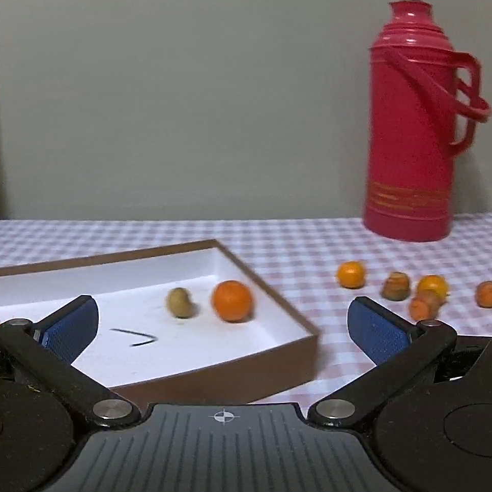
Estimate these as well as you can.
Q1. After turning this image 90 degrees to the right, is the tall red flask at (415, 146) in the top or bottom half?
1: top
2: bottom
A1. 2

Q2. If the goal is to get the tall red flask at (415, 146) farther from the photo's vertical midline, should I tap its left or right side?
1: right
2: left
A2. 2

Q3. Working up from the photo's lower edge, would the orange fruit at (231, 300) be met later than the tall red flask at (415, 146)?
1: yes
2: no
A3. 2

